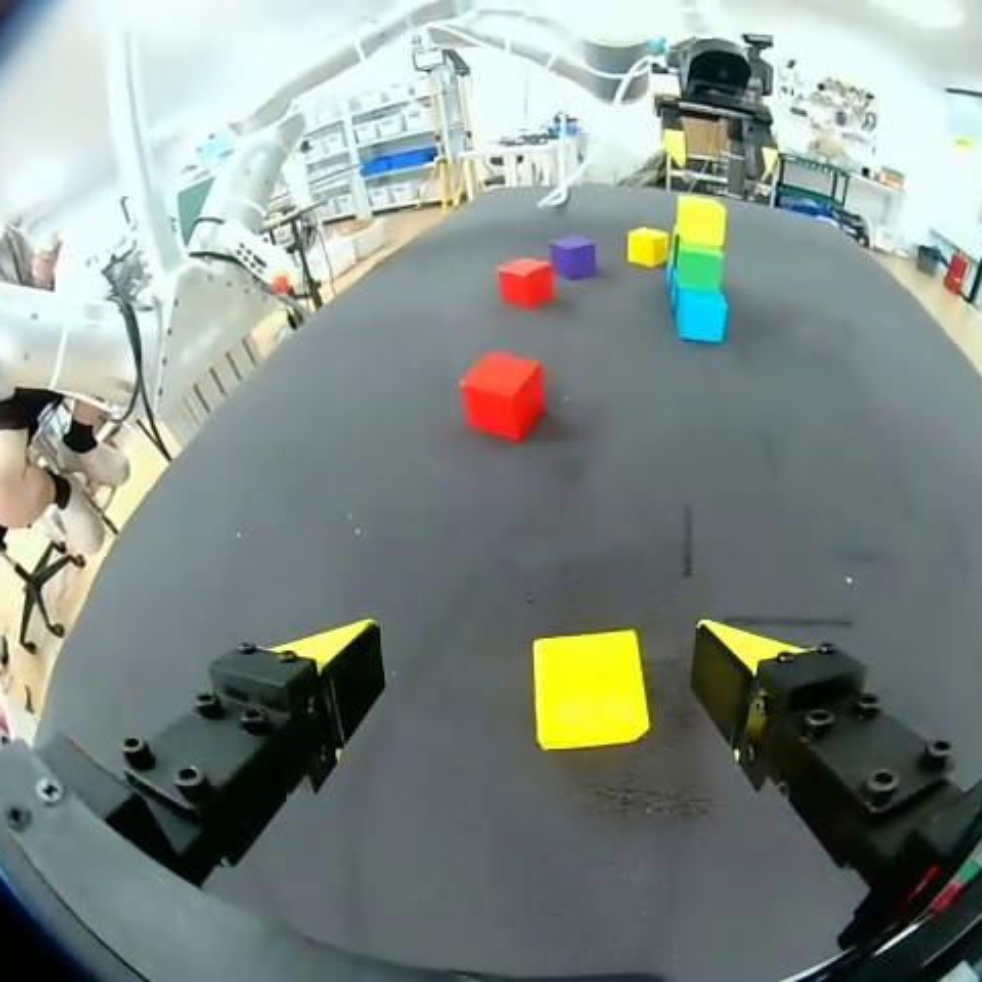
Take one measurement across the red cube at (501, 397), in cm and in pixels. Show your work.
Real span ≈ 3.9 cm
Edge pixels: (492, 432), (513, 357)
Apparent span = √((513 − 492)² + (432 − 357)²) = 78 px
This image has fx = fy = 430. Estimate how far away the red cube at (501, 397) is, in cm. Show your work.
Distance = focal length × real span ÷ apparent span = 430 × 3.9 ÷ 78 = 21.5 cm
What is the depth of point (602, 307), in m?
0.314
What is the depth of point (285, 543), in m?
0.178
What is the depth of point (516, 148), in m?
1.833
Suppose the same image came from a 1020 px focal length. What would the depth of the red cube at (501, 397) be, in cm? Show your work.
Distance = focal length × real span ÷ apparent span = 1020 × 3.9 ÷ 78 = 51.0 cm
